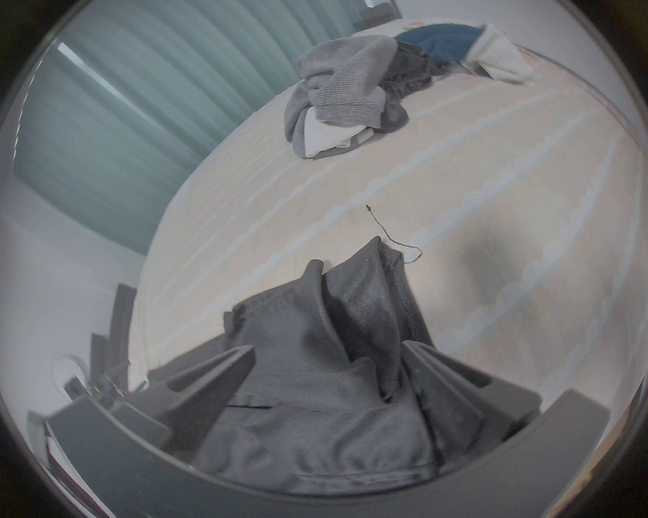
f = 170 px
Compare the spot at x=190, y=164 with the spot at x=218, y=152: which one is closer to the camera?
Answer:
the spot at x=218, y=152
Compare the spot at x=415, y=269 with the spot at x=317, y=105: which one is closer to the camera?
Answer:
the spot at x=415, y=269
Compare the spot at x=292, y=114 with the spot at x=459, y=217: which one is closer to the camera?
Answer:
the spot at x=459, y=217
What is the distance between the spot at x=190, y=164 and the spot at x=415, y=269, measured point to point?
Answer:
around 172.6 centimeters
